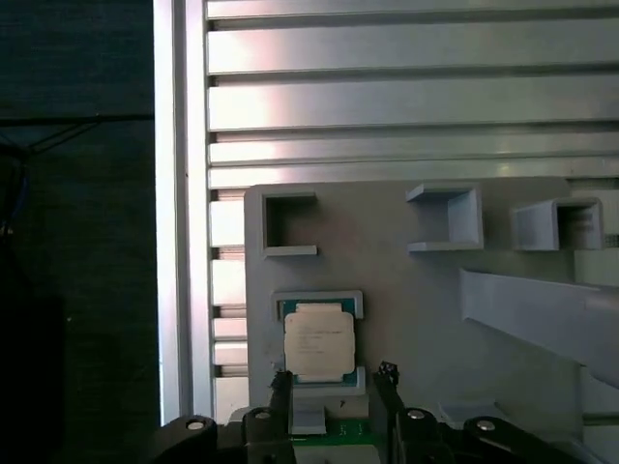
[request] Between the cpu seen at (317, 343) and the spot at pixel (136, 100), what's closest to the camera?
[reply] cpu seen at (317, 343)
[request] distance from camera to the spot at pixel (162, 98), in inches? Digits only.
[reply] 10.4
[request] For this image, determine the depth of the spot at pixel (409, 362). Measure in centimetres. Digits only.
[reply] 25.1
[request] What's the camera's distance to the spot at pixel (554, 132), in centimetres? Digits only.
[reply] 26.1
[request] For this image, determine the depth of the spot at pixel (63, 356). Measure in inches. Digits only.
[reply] 43.5
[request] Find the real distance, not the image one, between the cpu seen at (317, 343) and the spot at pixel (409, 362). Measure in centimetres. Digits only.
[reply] 6.5
